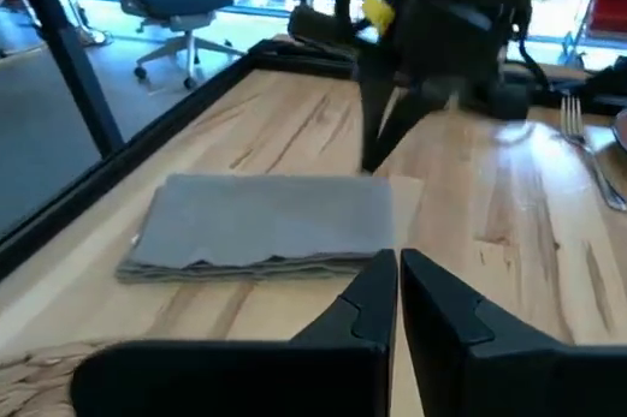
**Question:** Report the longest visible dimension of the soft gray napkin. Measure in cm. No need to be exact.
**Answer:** approx. 23 cm

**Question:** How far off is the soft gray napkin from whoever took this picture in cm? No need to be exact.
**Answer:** approx. 37 cm

